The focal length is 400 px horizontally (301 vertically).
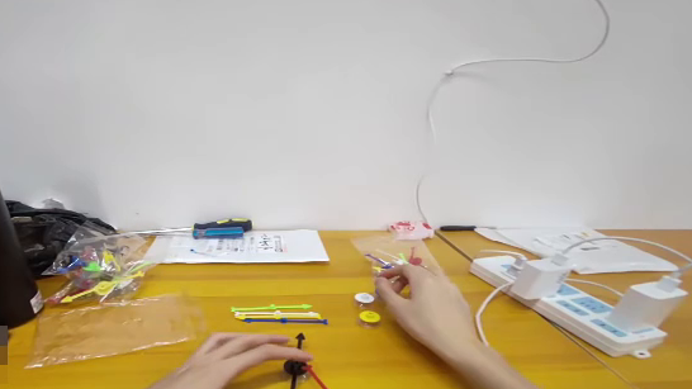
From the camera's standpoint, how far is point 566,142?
0.754 meters

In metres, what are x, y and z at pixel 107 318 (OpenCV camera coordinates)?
(-0.264, 0.184, 0.388)

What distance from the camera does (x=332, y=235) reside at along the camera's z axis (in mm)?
692

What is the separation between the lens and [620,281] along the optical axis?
2.133ft

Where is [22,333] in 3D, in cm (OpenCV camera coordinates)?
(-33.8, 19.3, 34.6)

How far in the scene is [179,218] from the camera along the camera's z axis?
0.660 meters

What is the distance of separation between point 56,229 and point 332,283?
15.31 inches

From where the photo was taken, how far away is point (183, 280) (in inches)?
19.49

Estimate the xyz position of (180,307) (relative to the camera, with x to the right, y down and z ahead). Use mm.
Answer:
(-194, 177, 429)

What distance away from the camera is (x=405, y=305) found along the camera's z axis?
0.420m

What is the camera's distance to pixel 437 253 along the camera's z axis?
0.683 meters

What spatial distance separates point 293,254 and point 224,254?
0.351 feet

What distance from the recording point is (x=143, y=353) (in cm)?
34.1

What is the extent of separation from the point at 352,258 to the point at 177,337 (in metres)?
0.310

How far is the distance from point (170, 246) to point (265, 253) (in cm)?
15.3

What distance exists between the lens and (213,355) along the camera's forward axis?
313 millimetres
